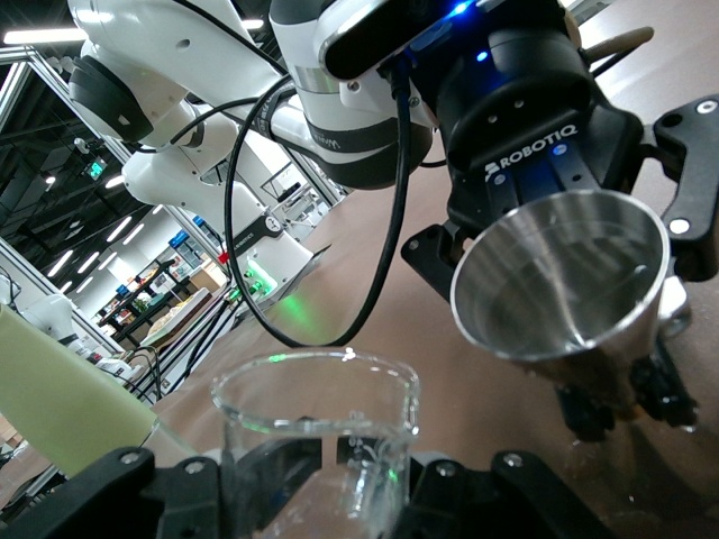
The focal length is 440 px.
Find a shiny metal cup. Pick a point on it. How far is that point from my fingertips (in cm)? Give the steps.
Where the fingertips would meet: at (333, 429), depth ~ 16.4 cm
Shiny metal cup: at (557, 285), depth ~ 11.9 cm
Ahead = object depth - fingertip depth = 11.9 - 16.4 = -4.5 cm
Right of the fingertips ~ 6.4 cm
Down from the fingertips ~ -5.6 cm
Straight-line distance = sqrt(ahead**2 + right**2 + down**2) = sqrt((-4.5)**2 + 6.4**2 + (-5.6)**2) = 9.6 cm
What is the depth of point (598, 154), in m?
0.161
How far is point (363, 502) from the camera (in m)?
0.097
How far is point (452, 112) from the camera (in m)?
0.204
